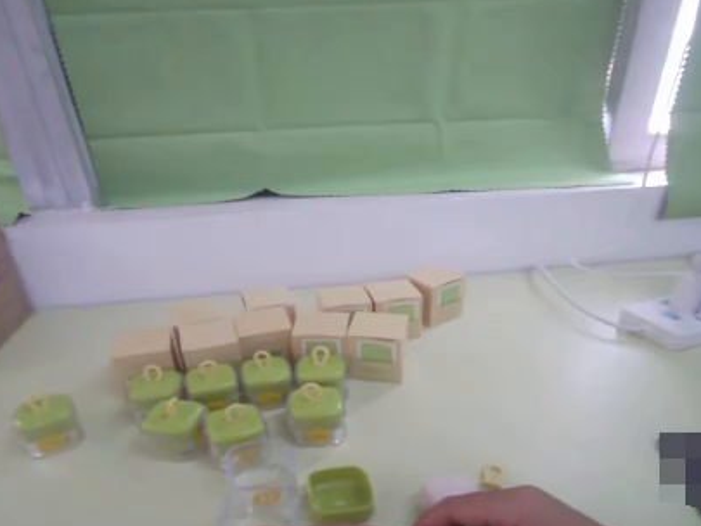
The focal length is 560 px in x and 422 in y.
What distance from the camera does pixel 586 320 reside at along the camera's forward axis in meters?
0.655

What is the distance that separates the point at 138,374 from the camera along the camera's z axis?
488 mm

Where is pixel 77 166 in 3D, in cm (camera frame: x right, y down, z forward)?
(-34.9, -16.3, 69.1)

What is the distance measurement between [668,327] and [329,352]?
35.7cm

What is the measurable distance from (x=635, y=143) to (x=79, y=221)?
29.92 inches

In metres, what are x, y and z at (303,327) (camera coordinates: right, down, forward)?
(-0.046, 0.082, 0.538)

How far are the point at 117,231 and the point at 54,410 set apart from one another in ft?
1.082

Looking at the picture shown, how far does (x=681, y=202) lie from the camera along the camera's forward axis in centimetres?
75.9

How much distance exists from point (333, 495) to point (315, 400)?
90 mm

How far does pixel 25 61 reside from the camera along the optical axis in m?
0.606

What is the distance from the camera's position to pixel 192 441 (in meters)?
0.442

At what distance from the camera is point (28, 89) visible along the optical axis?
624 mm

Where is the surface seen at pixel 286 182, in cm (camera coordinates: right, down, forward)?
(-8.9, -14.5, 75.3)

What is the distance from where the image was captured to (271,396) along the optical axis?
496 mm

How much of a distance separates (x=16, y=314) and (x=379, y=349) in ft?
1.506

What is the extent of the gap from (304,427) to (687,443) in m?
0.286

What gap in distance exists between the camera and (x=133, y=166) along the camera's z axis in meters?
0.699

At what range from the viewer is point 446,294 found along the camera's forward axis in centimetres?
62.9
